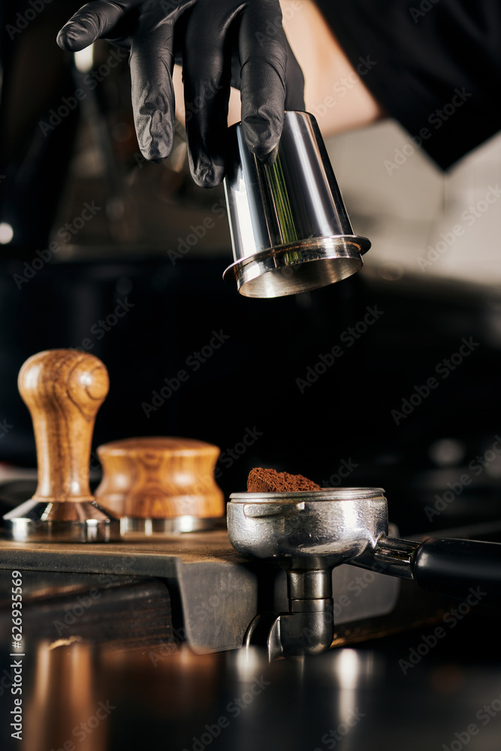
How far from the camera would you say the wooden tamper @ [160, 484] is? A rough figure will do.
Somewhere near 53 centimeters.

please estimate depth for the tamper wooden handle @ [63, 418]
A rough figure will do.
51 centimeters.

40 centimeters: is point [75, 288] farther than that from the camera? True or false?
True.

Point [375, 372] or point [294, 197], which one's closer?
Point [294, 197] is closer to the camera.

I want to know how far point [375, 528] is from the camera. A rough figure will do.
40 centimeters or so.

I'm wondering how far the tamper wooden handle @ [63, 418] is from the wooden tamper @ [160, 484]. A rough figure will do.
Straight line: 6 centimeters.

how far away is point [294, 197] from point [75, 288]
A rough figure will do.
My estimate is 27 centimeters.

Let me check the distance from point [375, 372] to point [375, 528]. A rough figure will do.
I get 33 centimeters.

